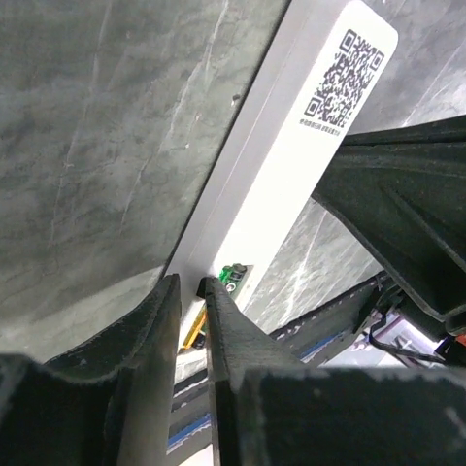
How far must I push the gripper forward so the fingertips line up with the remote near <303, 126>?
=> 25 millimeters along the approach axis.
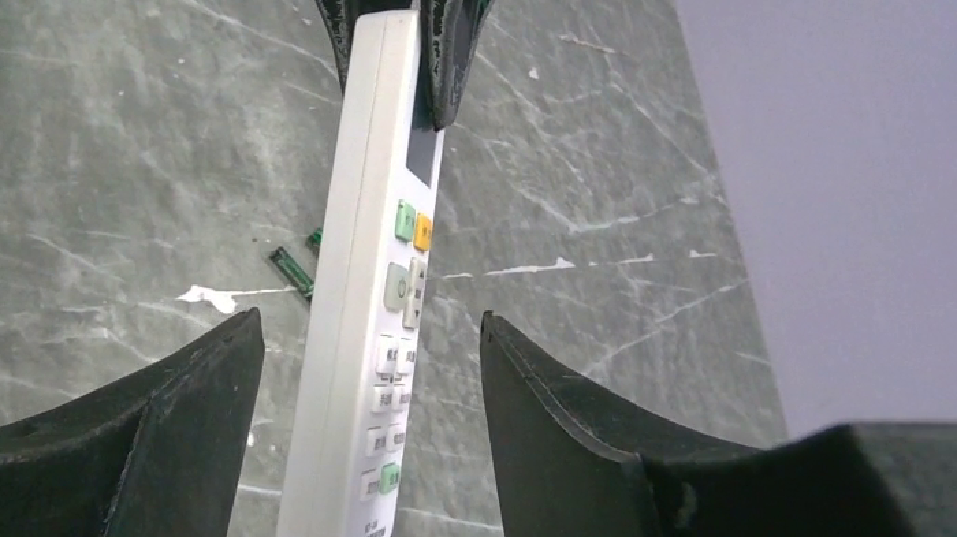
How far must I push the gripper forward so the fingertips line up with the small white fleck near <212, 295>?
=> 123 millimeters along the approach axis.
